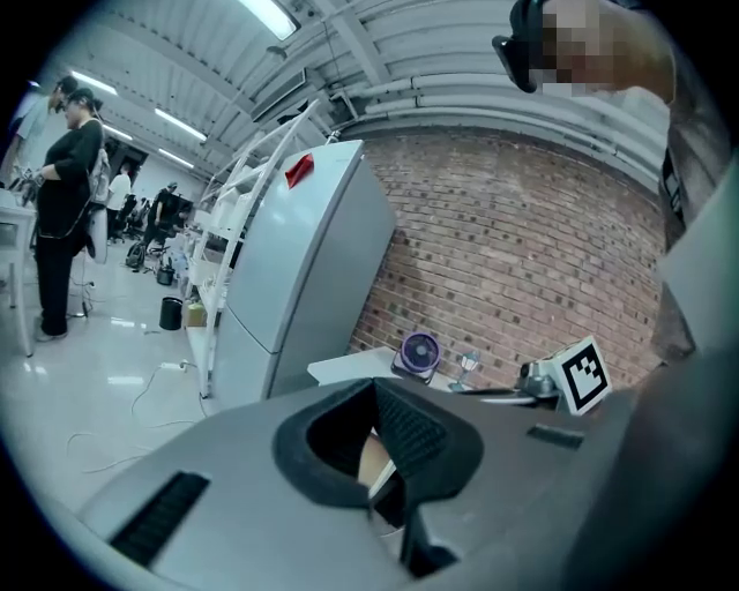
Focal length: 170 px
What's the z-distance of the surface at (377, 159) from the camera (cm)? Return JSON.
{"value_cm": 125.0}
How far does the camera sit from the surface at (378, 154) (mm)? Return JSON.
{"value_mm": 1258}
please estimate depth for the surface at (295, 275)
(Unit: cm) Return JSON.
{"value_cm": 53.1}
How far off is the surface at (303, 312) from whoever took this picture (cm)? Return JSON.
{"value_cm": 61.4}
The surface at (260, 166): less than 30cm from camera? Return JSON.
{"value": false}
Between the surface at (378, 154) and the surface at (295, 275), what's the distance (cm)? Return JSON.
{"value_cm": 139.0}
